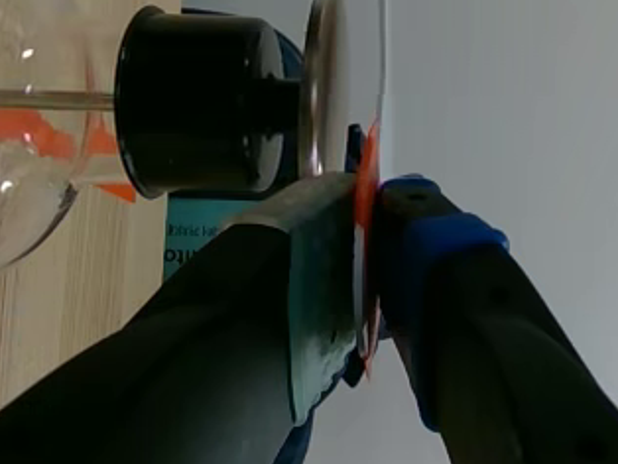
When you look at this picture and think about how far things are from the camera, which would you say is nearer, the spot at pixel (237, 144) or the spot at pixel (587, 75)?
1) the spot at pixel (587, 75)
2) the spot at pixel (237, 144)
Answer: 2) the spot at pixel (237, 144)
Range to the spot at pixel (105, 327)?
1) 452 mm
2) 237 mm
Answer: 1) 452 mm
Along the viewing direction, how far away is the spot at pixel (573, 268)?
1) 1186 mm
2) 3707 mm
3) 6553 mm
4) 2097 mm
Answer: 1) 1186 mm
how much further back is the spot at pixel (237, 205) compared to the spot at pixel (601, 455)
1) 263 mm
2) 126 mm
3) 549 mm
4) 60 mm
Answer: 3) 549 mm
Report the depth value at the spot at pixel (526, 179).
1) 1102 mm
2) 2350 mm
Answer: 1) 1102 mm
